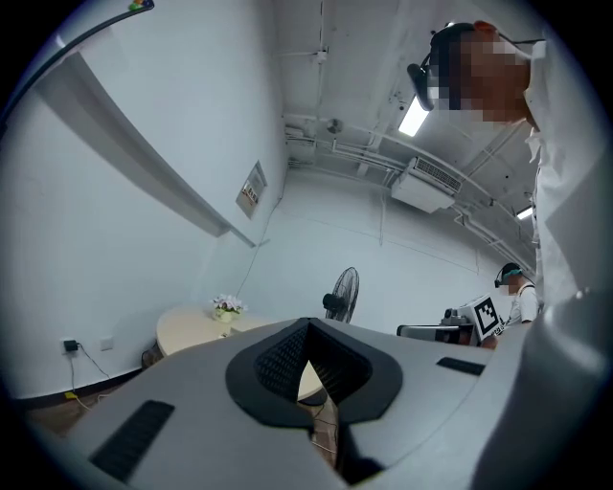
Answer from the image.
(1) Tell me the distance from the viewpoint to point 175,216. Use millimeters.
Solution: 820 mm.
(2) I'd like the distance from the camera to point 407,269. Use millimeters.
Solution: 2072 mm.
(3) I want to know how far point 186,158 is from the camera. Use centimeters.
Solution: 62.2 cm.
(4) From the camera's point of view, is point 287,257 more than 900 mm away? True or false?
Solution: True.
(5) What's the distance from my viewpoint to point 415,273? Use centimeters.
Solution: 205.3 cm.
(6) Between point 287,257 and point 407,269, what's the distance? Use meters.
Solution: 1.941 m.
